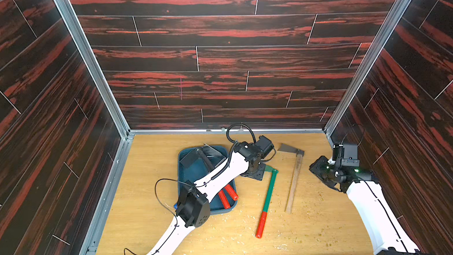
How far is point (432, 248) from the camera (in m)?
0.660
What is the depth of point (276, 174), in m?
1.035
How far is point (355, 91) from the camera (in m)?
1.023
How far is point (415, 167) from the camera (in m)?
0.711
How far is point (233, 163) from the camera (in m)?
0.657
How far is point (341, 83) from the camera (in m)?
1.018
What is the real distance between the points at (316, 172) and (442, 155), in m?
0.342
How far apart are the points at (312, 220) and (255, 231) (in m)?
0.252
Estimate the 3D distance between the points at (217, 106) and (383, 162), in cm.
77.3
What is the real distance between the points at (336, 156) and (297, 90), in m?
0.508
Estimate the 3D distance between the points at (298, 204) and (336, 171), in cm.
38.2
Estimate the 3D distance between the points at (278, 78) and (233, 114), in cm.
30.4
